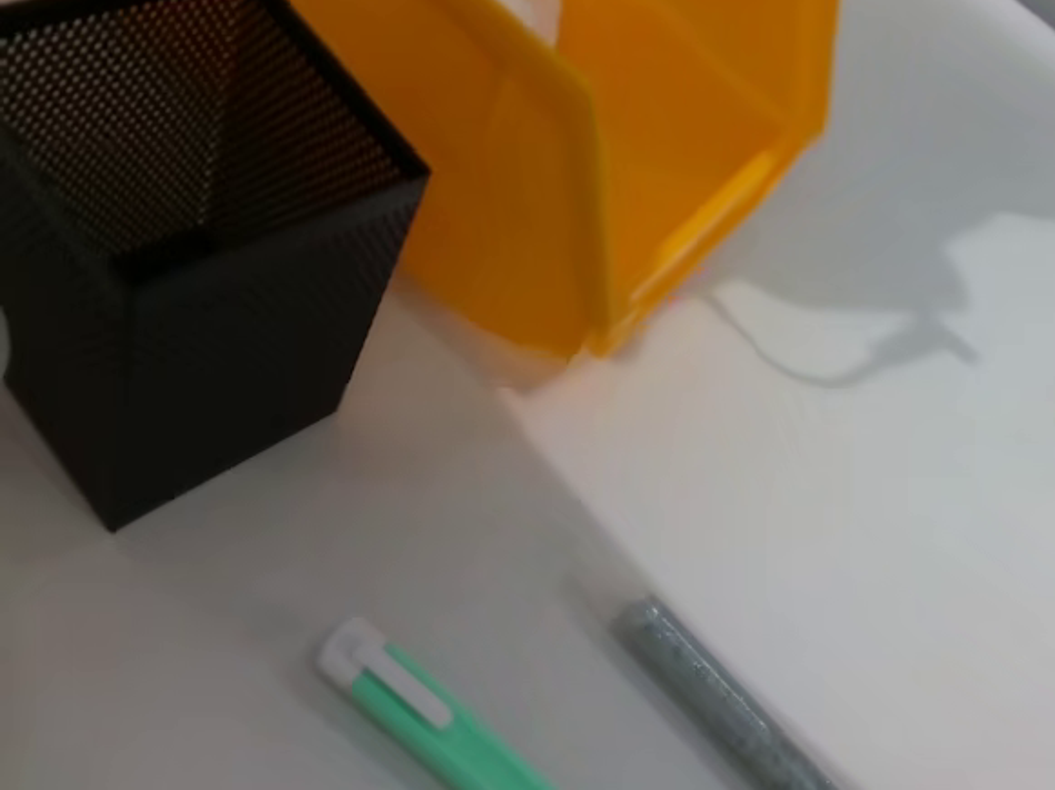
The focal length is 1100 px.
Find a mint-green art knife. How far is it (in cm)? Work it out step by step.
Position in the image: (396, 694)
Edges: (409, 749), (453, 699)
Apparent size = √((453 − 409)² + (749 − 699)²) = 67 px
Actual size ≈ 1.6 cm
Distance from the camera = focal length × actual size / apparent size = 1100 × 1.6 / 67 = 26.3 cm
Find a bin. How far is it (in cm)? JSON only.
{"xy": [211, 195], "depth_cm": 31.5}
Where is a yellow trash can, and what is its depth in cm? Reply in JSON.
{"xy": [594, 162], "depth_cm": 27.2}
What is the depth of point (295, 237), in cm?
22.3
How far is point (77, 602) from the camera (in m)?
0.27
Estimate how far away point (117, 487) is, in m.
0.26
